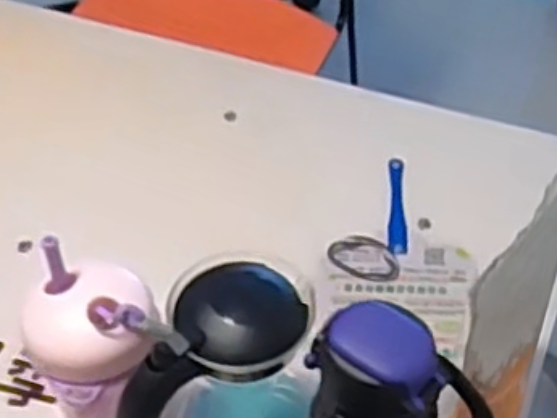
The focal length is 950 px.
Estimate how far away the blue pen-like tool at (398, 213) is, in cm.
93.1
